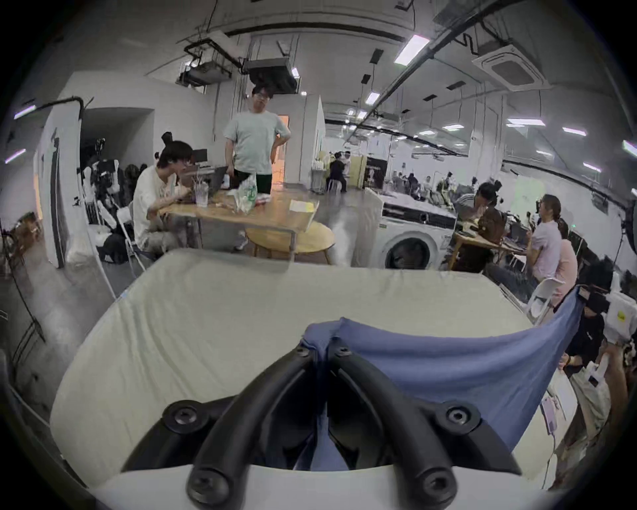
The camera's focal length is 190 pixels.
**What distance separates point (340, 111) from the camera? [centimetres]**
580.1cm

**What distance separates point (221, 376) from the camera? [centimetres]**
36.1cm

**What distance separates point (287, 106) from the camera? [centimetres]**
449.4cm

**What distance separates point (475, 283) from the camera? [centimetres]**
87.2cm

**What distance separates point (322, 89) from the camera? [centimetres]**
524.0cm

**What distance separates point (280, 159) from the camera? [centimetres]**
542.2cm

